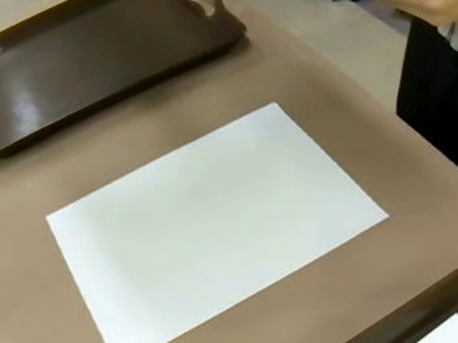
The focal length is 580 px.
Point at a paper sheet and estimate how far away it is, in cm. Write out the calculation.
Location: (229, 213)
Opposite edges: (82, 293), (328, 157)
Size in the image = √((328 − 82)² + (293 − 157)²) = 281 px
Actual size ≈ 29.1 cm
Distance from the camera = focal length × actual size ÷ size in the image = 580 × 29.1 ÷ 281 = 60.1 cm
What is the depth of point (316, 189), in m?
0.583
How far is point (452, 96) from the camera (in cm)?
68.0
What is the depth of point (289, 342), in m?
0.491
